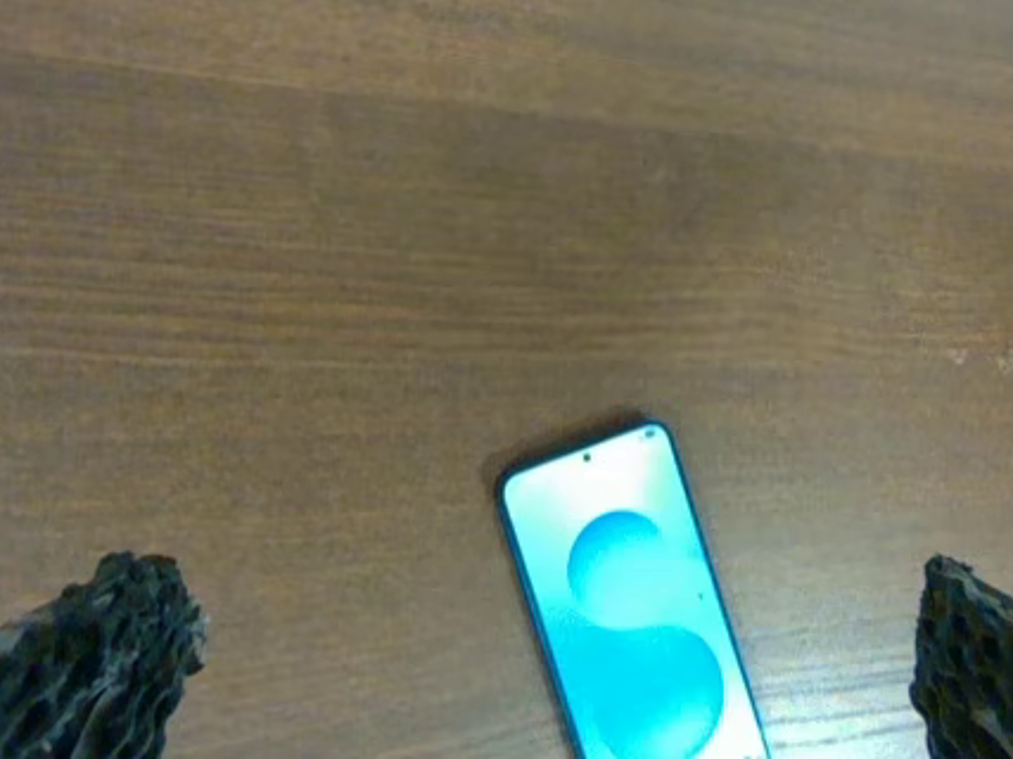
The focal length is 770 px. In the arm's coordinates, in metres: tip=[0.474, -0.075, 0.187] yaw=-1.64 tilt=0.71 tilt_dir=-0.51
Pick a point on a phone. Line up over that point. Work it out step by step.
Phone: pixel (596, 506)
Spot straight below the gripper: (378, 514)
Gap right in the picture ≈ 0.082 m
Gap up in the picture ≈ 0.003 m
Picture right, in the arm's axes = (cos(yaw), sin(yaw)) = (cos(-1.64), sin(-1.64)) = (-0.069, -0.998)
Picture up, in the arm's axes = (-sin(yaw), cos(yaw)) = (0.998, -0.069)
Move = gap right · picture right + gap up · picture up = 0.082 · (-0.069, -0.998) + 0.003 · (0.998, -0.069) = (-0.003, -0.082) m
Target = tip + move = (0.474, -0.075) + (-0.003, -0.082) = (0.471, -0.157) m
Distance to move = √((-0.003)² + (-0.082)²) = 0.082 m
Lined up before moving (within 0.02 m)? 0.082 ≥ 0.02, so no
